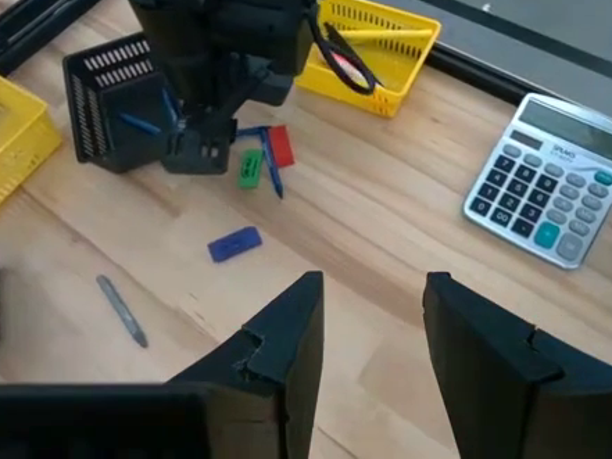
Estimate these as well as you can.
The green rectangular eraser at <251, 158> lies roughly 40.1 cm from the fingertips.
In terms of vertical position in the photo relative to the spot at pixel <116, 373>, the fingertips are further up.
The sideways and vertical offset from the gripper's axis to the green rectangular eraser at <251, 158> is 10.2 cm left and 6.2 cm down.
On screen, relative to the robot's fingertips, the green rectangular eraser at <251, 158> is higher.
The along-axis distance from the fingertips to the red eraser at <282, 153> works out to 38.6 cm.
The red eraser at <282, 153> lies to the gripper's left.
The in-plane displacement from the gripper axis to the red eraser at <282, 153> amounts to 6.9 cm left and 5.7 cm down.
